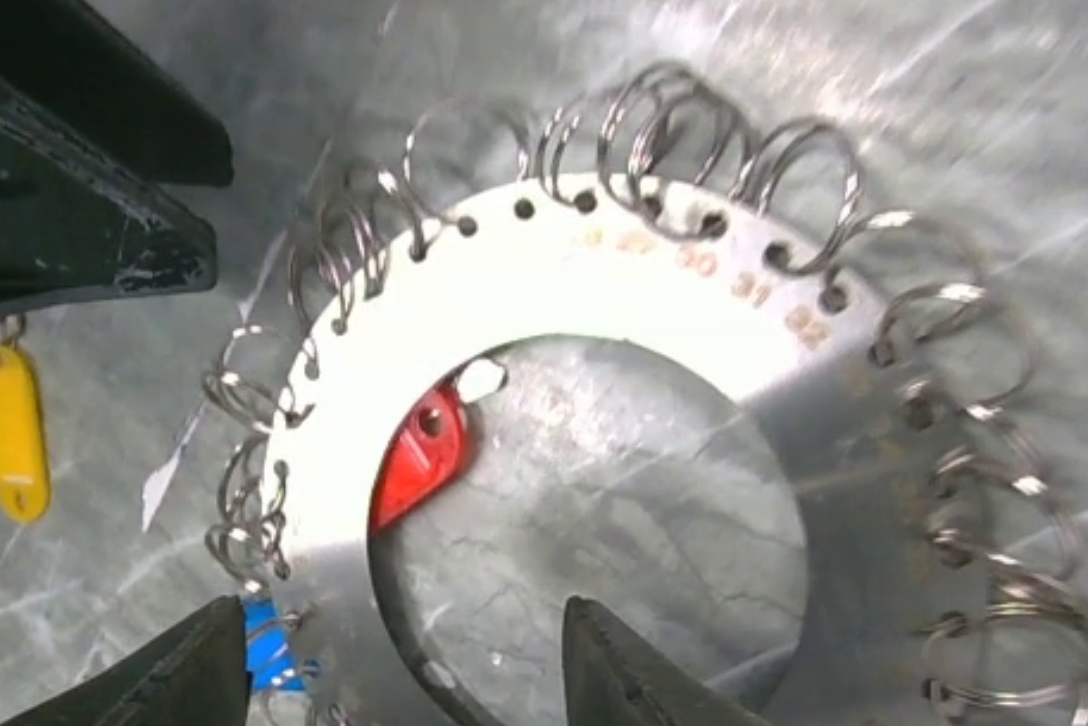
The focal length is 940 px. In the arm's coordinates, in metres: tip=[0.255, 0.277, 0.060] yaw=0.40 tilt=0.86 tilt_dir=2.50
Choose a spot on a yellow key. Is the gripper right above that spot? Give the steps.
Yellow key: at (5, 377)
Where the gripper would land: (525, 563)
Gap right in the picture ≈ -0.151 m
Gap up in the picture ≈ 0.036 m
Picture right, in the arm's axes = (cos(yaw), sin(yaw)) = (cos(0.40), sin(0.40)) = (0.921, 0.389)
Picture up, in the arm's axes = (-sin(yaw), cos(yaw)) = (-0.389, 0.921)
Move = gap right × picture right + gap up × picture up = -0.151 × (0.921, 0.389) + 0.036 × (-0.389, 0.921) = (-0.153, -0.026) m
New position = tip + move = (0.255, 0.277) + (-0.153, -0.026) = (0.102, 0.251) m
Length of the move = √((-0.153)² + (-0.026)²) = 0.155 m
Lined up (within 0.02 m)? 0.155 ≥ 0.02, so no
